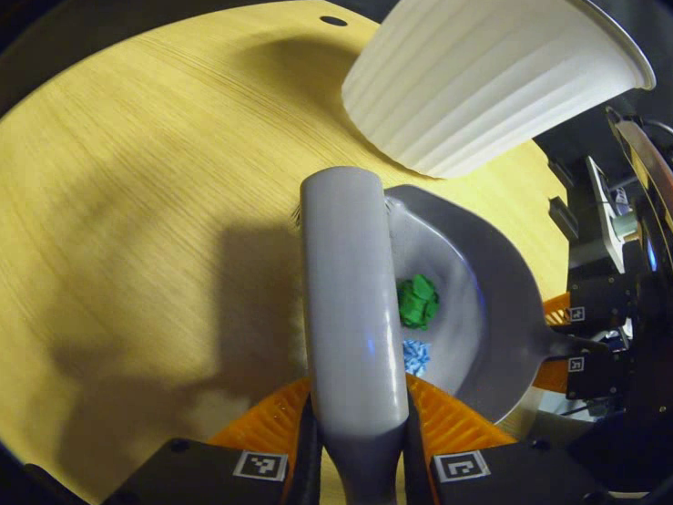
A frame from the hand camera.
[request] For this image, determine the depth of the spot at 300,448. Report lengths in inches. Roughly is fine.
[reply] 3 inches
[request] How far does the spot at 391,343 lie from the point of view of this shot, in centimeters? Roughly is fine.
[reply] 9 centimeters
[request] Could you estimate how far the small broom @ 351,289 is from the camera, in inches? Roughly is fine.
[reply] 4 inches
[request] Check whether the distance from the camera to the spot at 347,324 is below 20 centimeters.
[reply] yes
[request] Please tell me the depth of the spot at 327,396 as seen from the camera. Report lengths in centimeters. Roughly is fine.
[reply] 9 centimeters
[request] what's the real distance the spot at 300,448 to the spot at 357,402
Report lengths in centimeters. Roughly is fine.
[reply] 3 centimeters
